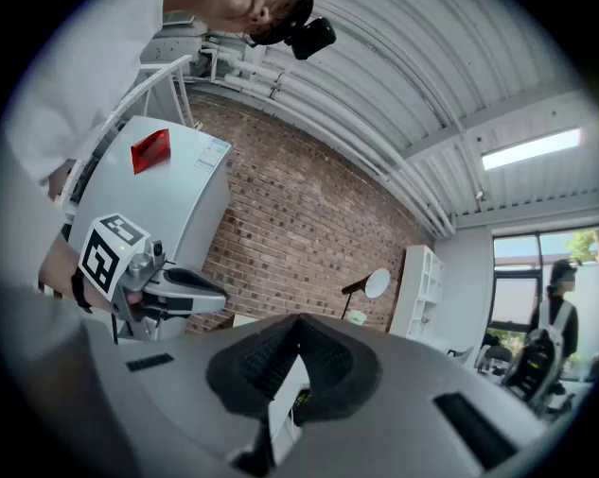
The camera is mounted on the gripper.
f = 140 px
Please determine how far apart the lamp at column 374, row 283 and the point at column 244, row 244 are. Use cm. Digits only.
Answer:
86
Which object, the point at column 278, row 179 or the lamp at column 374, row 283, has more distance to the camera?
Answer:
point at column 278, row 179
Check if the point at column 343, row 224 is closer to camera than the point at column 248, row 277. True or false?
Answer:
false
